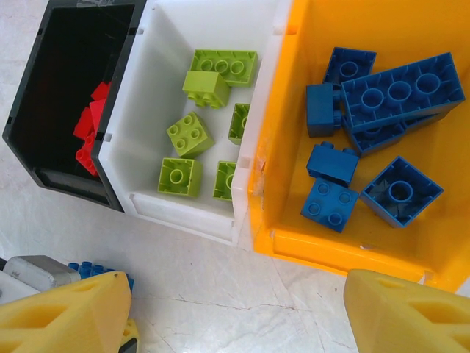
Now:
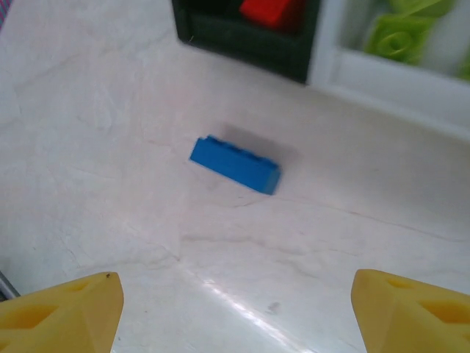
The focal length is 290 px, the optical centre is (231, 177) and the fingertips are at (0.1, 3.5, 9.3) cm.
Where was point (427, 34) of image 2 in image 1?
[189, 170]
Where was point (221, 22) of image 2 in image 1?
[60, 176]
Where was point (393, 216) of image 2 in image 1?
[208, 298]
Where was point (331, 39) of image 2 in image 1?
[122, 187]
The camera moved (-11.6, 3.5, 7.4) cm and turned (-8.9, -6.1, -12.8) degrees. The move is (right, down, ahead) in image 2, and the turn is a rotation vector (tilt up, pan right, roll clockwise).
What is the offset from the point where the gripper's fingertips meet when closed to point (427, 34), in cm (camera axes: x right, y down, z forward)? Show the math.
Same point in image 1: (189, 170)
Lens distortion: small
Corrected for the turn = (189, 170) rotated by (8.9, 6.1, 12.8) degrees = (227, 119)
Parallax in x = 227 - 427 = -200 px
Pixels from centre = 227 - 231 = -4 px
Depth = (focal length * move right - pixels from centre * move ahead) / parallax = (290 * (-11.6) - (-4) * 7.4) / (-200) = (-3364 - (-29.6)) / (-200) = -3334.4 / (-200) = 16.7 cm
Right of the camera ~ 11.5 cm
Down from the camera ~ -8.3 cm
Offset = (right, down, depth) - fingertips = (11.5, -8.3, 16.7) - (0.1, 3.5, 9.3) = (11.4, -11.8, 7.4) cm
Is that point where the fingertips would close? no
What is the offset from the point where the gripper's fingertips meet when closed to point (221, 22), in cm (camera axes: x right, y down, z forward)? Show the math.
Same point in image 1: (60, 176)
Lens distortion: small
Corrected for the turn = (60, 176) rotated by (8.9, 6.1, 12.8) degrees = (105, 99)
Parallax in x = 105 - 221 = -116 px
Pixels from centre = 105 - 231 = -126 px
Depth = (focal length * move right - pixels from centre * move ahead) / parallax = (290 * (-11.6) - (-126) * 7.4) / (-116) = (-3364 - (-932.4)) / (-116) = -2431.6 / (-116) = 21.0 cm
Right of the camera = (x - centre x) * depth / focal length = (221 - 231) * 21.0 / 290 = -0.7 cm
Down from the camera = (y - centre y) * depth / focal length = (22 - 177) * 21.0 / 290 = -11.2 cm
Offset = (right, down, depth) - fingertips = (-0.7, -11.2, 21.0) - (0.1, 3.5, 9.3) = (-0.8, -14.7, 11.7) cm
Is that point where the fingertips would close? no
